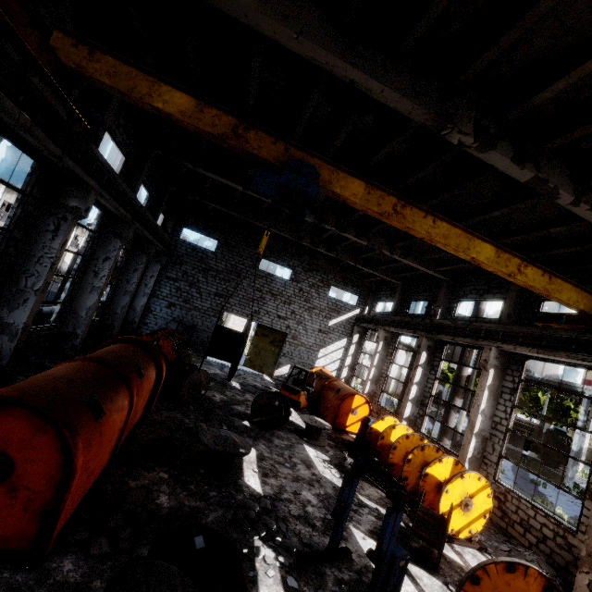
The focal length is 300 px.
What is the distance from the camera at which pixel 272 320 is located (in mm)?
24172

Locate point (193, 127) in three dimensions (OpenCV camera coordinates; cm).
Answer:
(-236, -390, 683)

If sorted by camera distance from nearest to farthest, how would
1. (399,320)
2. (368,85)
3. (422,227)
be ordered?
(368,85)
(422,227)
(399,320)

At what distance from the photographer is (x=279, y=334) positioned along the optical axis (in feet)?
81.7

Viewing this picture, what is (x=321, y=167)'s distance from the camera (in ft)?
25.0

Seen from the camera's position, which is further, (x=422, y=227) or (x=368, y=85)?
(x=422, y=227)

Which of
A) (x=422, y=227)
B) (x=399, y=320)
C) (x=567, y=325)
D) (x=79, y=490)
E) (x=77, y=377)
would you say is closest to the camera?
(x=79, y=490)

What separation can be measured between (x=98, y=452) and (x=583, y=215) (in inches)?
520

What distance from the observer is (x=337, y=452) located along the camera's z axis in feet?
42.0

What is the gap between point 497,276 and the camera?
14.8 m

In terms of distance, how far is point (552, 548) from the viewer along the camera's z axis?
937 centimetres

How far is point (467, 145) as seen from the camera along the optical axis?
7.34m

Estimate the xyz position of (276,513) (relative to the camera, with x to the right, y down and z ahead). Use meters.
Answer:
(-0.49, 5.40, 7.33)

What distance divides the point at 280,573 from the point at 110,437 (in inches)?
170

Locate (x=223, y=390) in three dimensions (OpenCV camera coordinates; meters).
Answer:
(-3.96, 5.18, 16.16)

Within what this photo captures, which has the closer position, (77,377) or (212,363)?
(77,377)

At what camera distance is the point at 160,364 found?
1026cm

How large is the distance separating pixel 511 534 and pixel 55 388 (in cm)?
1468

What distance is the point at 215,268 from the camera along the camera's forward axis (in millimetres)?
23141

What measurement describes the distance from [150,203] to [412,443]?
18201mm

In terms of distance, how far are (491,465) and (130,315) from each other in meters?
22.5

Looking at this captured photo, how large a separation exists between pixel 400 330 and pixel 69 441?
17970 mm

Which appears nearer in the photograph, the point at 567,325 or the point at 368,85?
the point at 368,85
